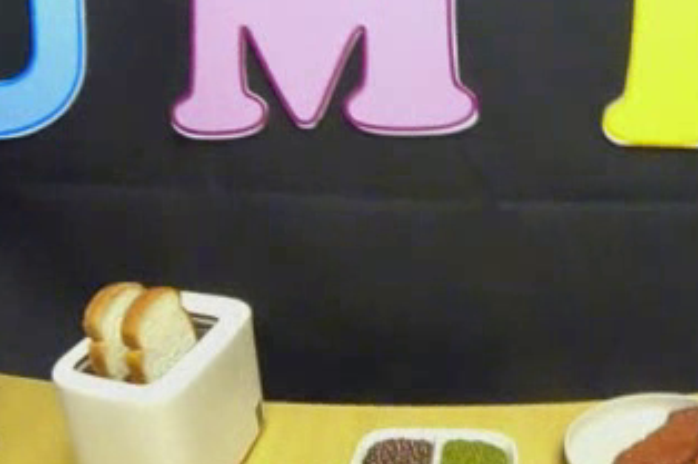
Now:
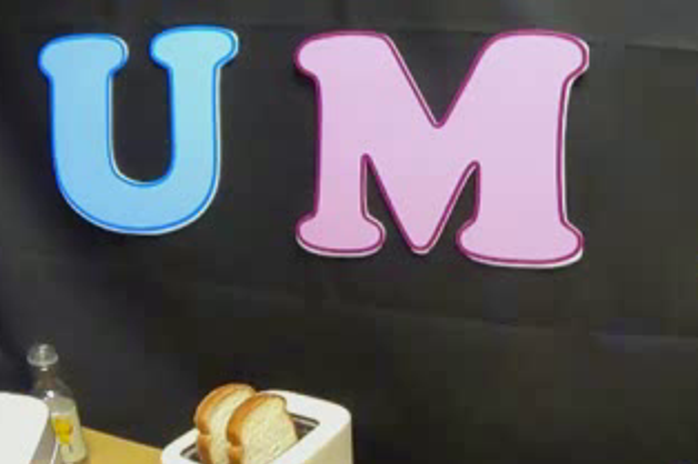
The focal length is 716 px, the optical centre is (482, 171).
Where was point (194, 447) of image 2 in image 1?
[87, 358]
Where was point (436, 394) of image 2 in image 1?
[331, 275]
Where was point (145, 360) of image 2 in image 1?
[19, 277]
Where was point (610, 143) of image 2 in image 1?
[500, 3]
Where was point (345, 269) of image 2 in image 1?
[225, 153]
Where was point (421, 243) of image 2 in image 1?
[306, 116]
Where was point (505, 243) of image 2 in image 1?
[395, 110]
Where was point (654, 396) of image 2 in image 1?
[559, 268]
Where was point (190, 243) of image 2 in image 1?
[56, 141]
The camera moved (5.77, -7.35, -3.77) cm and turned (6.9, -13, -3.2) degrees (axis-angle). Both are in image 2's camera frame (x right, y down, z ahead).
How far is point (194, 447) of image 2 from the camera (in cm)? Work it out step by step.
In image 1: (87, 358)
Lens distortion: too large to triangulate
Depth by eye ~ 60.0 cm
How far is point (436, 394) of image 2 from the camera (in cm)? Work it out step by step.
In image 1: (331, 275)
Lens distortion: too large to triangulate
Depth by eye ~ 88.0 cm
